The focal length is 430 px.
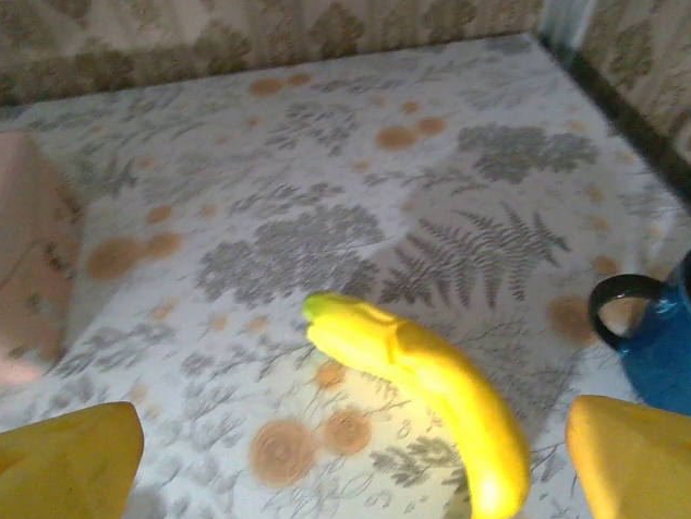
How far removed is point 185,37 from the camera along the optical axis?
49.9 centimetres

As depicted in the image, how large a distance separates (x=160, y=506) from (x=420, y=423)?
0.16 m

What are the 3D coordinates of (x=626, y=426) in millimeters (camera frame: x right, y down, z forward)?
(50, 30, 75)

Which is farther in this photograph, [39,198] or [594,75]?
[594,75]

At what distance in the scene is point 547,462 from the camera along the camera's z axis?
0.24m

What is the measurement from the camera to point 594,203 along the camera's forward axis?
0.36 m

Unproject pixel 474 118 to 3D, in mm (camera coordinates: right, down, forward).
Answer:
(134, -147, 441)

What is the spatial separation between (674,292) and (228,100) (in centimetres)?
45.4

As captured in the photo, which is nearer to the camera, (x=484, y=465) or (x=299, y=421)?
(x=484, y=465)

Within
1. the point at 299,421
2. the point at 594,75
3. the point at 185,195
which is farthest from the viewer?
the point at 594,75

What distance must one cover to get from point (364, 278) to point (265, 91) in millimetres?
290

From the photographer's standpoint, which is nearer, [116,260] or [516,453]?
[516,453]

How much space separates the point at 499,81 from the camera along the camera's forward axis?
47.8 cm

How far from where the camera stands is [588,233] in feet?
1.12

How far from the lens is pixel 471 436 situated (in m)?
0.20

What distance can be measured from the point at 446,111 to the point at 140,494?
0.42 m

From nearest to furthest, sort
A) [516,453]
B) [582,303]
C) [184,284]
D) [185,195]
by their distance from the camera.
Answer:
[516,453] < [582,303] < [184,284] < [185,195]

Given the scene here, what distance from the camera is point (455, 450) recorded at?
0.25 metres

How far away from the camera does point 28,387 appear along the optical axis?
0.958 ft

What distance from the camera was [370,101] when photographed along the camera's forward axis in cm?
46.9

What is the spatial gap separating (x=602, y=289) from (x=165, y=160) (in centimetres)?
39.8

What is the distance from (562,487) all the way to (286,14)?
52.7 centimetres

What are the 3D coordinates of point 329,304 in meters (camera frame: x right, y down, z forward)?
(-0.009, 0.027, 0.254)
